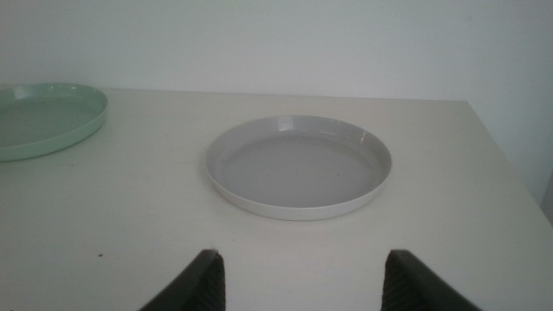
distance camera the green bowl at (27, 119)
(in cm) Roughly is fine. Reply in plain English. It's 58 cm away.
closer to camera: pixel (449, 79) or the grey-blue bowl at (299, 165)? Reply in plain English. Should be the grey-blue bowl at (299, 165).
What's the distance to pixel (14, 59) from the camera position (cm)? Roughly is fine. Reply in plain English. 67 cm, roughly.
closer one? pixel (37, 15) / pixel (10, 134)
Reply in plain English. Pixel (10, 134) is nearer the lens.
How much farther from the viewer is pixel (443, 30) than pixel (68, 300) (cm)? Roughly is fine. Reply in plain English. 27 cm more distance.
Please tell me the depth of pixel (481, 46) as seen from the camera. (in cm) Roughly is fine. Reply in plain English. Close to 59 cm.
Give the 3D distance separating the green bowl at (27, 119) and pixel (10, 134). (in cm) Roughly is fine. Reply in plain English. Roughly 4 cm.
